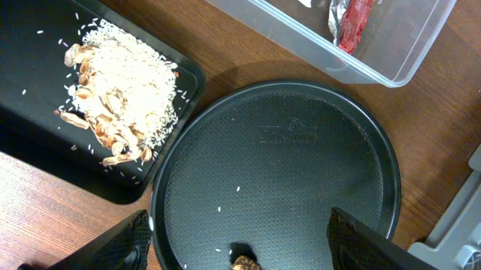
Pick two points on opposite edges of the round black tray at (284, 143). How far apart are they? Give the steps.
Real size ≈ 35.4 cm
Edges: (158, 176), (399, 173)
Size in the image = √((399 − 158)² + (176 − 173)²) = 241 px
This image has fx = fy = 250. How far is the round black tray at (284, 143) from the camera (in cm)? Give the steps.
Distance = focal length × real size / size in the image = 250 × 35.4 / 241 = 36.7 cm
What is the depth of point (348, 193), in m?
0.37
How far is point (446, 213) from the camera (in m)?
0.40
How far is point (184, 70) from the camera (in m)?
0.31
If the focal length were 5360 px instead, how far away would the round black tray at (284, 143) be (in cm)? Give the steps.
Distance = focal length × real size / size in the image = 5360 × 35.4 / 241 = 787.3 cm
